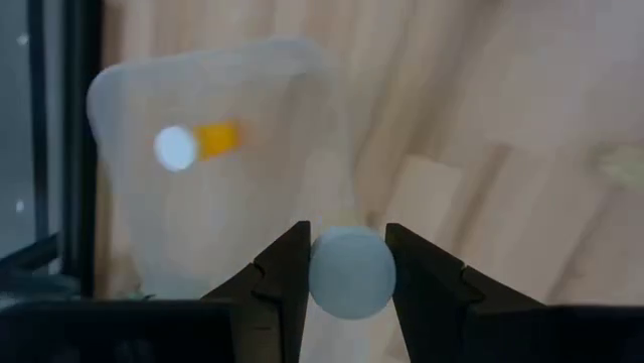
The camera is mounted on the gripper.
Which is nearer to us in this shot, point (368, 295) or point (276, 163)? point (368, 295)
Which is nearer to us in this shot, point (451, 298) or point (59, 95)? point (451, 298)
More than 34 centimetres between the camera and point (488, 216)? nope
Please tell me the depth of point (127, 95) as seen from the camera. 26.0 centimetres
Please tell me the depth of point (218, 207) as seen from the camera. 27.4 centimetres
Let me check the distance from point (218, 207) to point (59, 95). 15.4 centimetres
